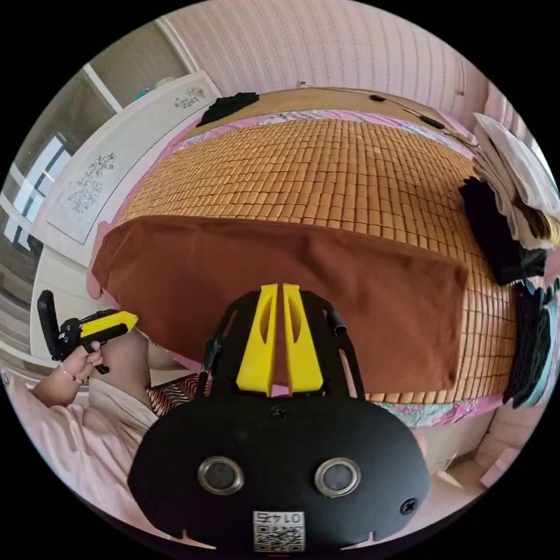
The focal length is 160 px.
The spot at (256, 237) has a depth from the camera of 27.2 cm.
The difference in camera distance, the spot at (370, 156) minus the spot at (265, 280), is 4.5 cm.
The range from the camera to the spot at (214, 294) is 26.6 cm.
Seen from the camera, the spot at (170, 326) lies at a depth of 27.0 cm.
The range from the camera to the spot at (221, 181) is 38.3 cm.
From the lens, the spot at (252, 195) is about 33.2 cm away.
